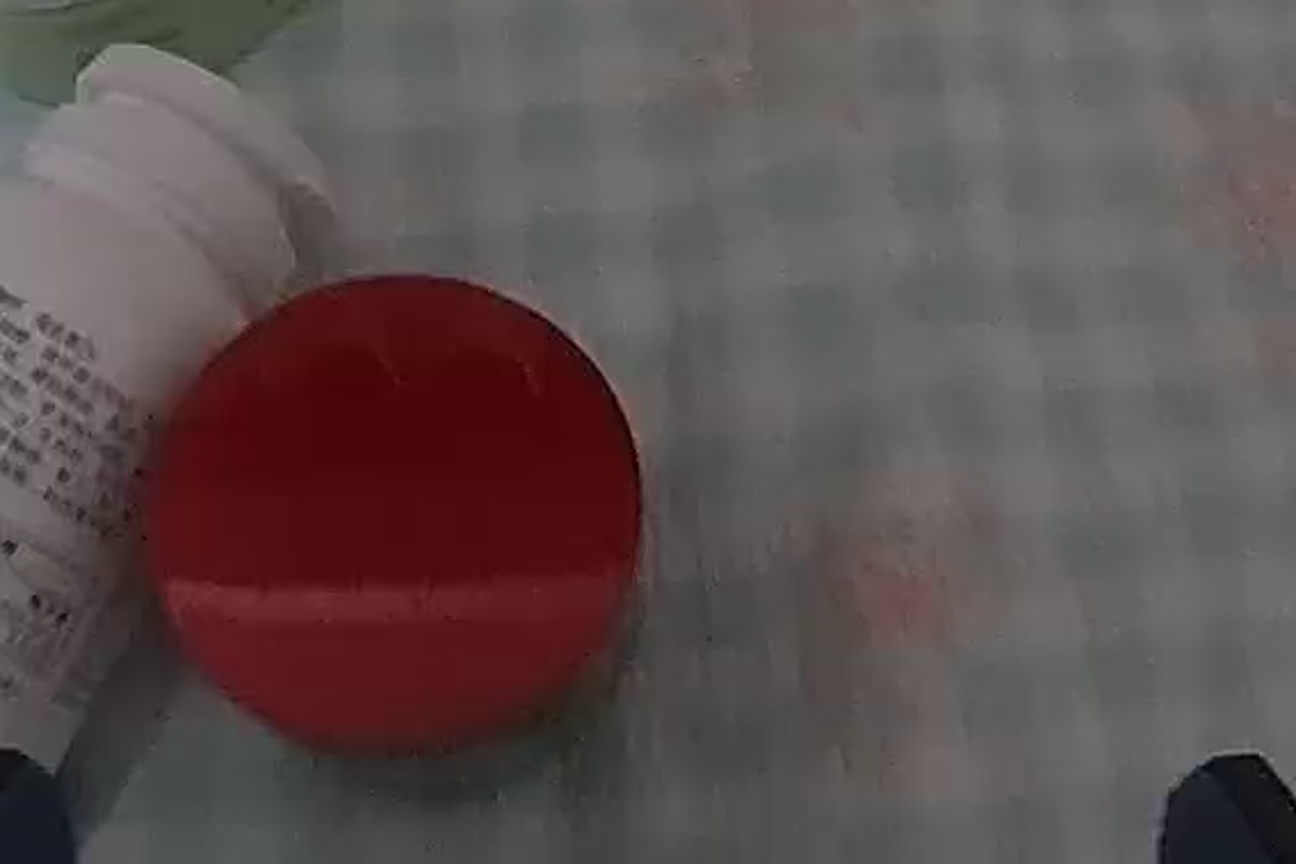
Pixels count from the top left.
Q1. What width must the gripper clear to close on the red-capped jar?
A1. approx. 5.2 cm

